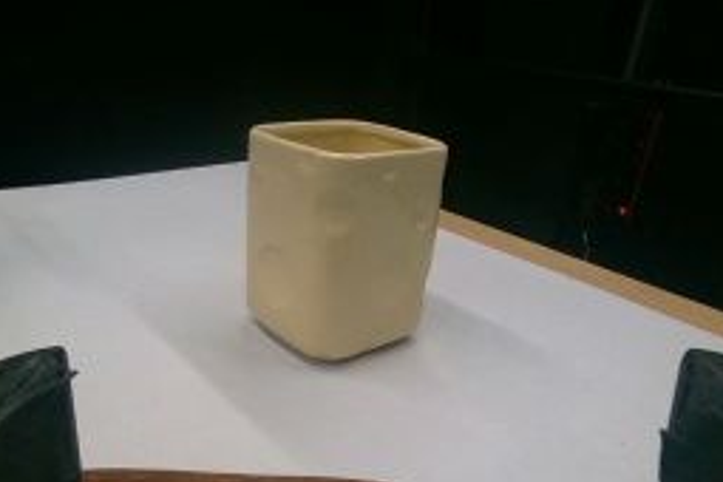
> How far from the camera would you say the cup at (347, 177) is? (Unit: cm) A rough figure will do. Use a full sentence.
The distance from the camera to the cup at (347, 177) is 27cm.
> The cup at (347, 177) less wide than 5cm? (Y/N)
N
